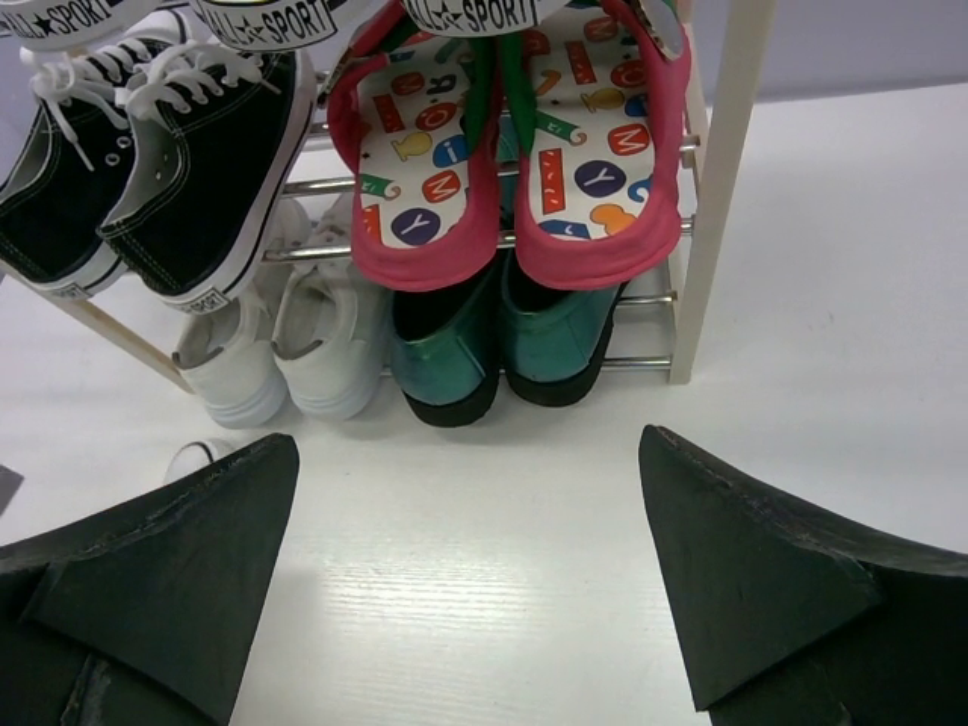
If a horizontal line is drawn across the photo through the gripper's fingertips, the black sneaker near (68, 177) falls above it.
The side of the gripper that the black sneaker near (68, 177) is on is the left.
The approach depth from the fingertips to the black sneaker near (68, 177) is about 24 cm.
